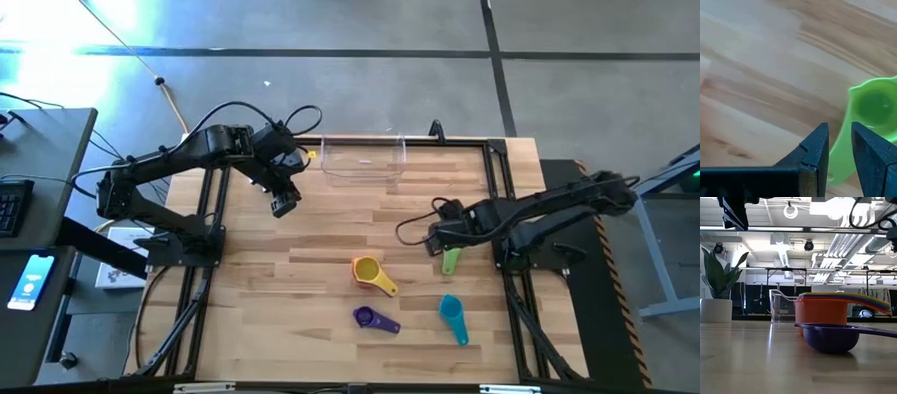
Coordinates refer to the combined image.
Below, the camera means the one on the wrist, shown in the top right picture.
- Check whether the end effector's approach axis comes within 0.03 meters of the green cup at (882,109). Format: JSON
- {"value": false}
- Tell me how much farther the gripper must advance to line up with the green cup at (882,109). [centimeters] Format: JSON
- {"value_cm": 7.9}
